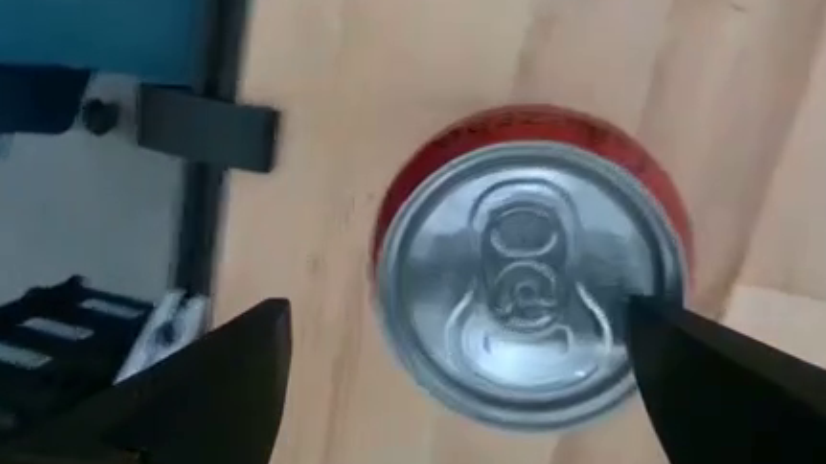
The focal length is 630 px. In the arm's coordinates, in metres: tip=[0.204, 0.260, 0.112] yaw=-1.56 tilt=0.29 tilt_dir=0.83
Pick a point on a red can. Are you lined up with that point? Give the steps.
Red can: at (529, 278)
Going straight down, the gripper lands at: (470, 316)
Offset right in the image ~ 0.010 m
Offset up in the image ~ 0.007 m
Image right, in the arm's axes = (cos(yaw), sin(yaw)) = (cos(-1.56), sin(-1.56)) = (0.011, -1.000)
Image up, in the arm's axes = (-sin(yaw), cos(yaw)) = (1.000, 0.011)
Move = offset right * image right + offset up * image up = 0.010 * (0.011, -1.000) + 0.007 * (1.000, 0.011) = (0.007, -0.010) m
Goal = tip + move = (0.204, 0.260) + (0.007, -0.010) = (0.211, 0.250) m
Length of the move = sqrt(0.007**2 + (-0.010)**2) = 0.012 m
Lined up (within 0.02 m)? 0.012 < 0.02, so yes
